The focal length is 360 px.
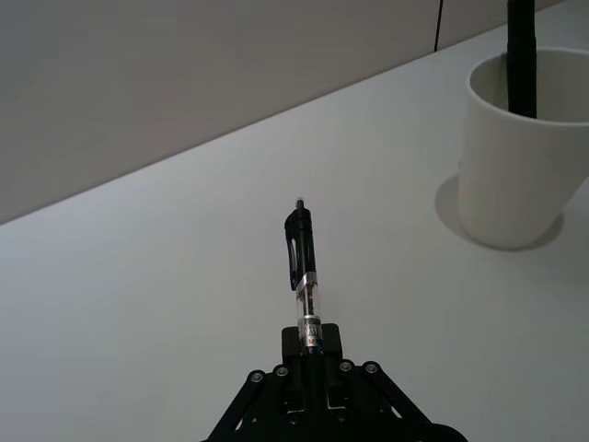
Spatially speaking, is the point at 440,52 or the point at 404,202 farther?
the point at 440,52

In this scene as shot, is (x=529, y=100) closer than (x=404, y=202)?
Yes

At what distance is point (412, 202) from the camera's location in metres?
0.310

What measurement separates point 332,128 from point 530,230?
0.716 ft

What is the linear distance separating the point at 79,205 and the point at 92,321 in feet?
0.449

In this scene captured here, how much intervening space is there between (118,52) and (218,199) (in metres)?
0.159

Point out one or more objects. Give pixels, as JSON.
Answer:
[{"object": "pen", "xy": [302, 270]}]

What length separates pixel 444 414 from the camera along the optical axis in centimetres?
20.3

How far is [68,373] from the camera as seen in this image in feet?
0.791

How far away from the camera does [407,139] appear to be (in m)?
0.367

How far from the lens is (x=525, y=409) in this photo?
0.201 m

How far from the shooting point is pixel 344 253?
282mm

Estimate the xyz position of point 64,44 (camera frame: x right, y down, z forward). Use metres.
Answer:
(-0.196, -0.145, 0.304)

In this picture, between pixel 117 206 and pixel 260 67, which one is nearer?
pixel 117 206

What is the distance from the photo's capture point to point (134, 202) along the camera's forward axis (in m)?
0.346

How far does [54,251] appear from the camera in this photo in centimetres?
31.2

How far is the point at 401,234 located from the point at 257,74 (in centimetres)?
23.7

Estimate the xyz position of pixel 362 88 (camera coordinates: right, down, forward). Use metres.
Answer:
(0.080, -0.154, 0.439)
